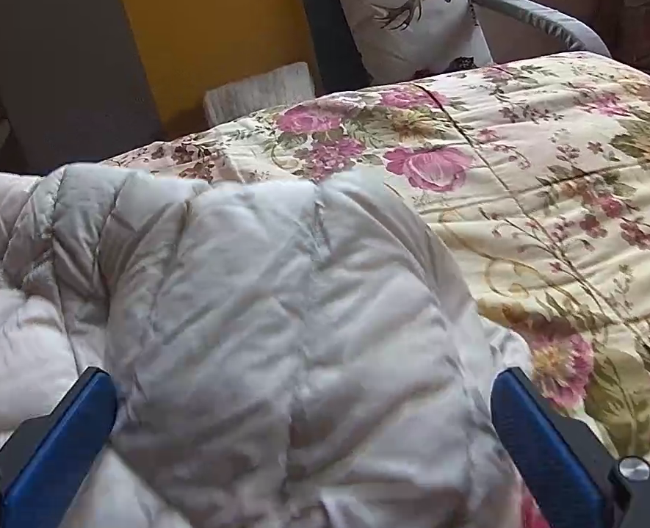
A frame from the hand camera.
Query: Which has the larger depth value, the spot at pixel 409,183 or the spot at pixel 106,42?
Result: The spot at pixel 106,42.
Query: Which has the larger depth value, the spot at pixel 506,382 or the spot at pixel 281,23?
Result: The spot at pixel 281,23.
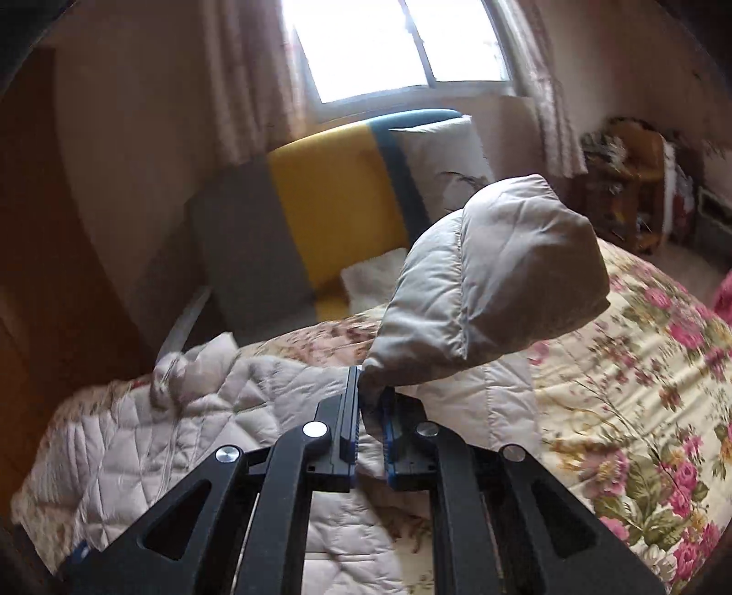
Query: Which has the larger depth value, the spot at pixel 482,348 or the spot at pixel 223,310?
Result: The spot at pixel 223,310.
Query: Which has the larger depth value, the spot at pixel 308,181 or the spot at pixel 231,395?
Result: The spot at pixel 308,181.
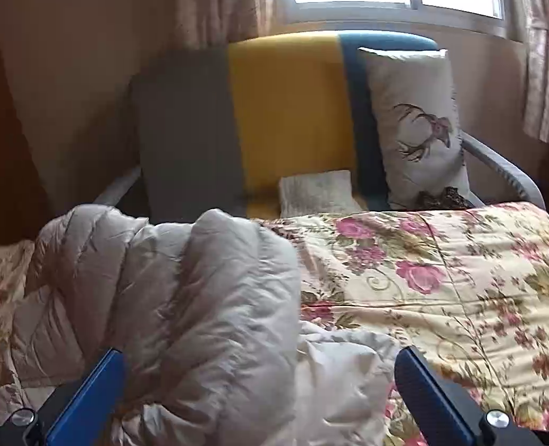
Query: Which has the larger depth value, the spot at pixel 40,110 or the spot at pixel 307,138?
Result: The spot at pixel 40,110.
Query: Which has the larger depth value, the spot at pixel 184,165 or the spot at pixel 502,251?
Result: The spot at pixel 184,165.
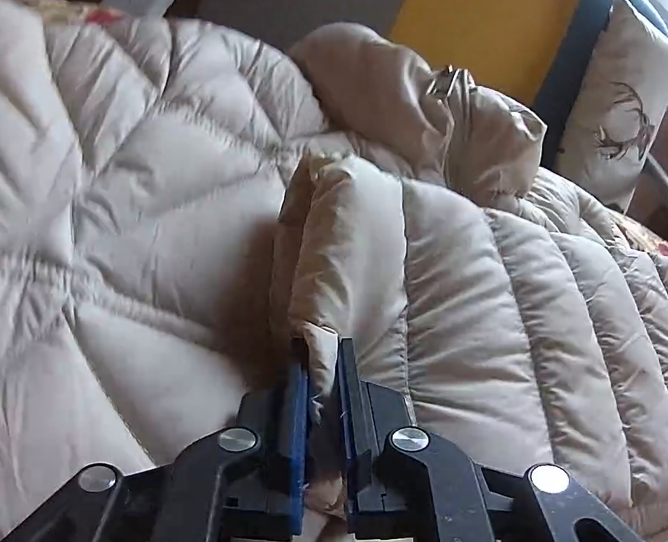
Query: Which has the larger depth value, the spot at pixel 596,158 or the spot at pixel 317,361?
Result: The spot at pixel 596,158.
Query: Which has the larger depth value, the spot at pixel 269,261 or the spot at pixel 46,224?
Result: The spot at pixel 269,261.
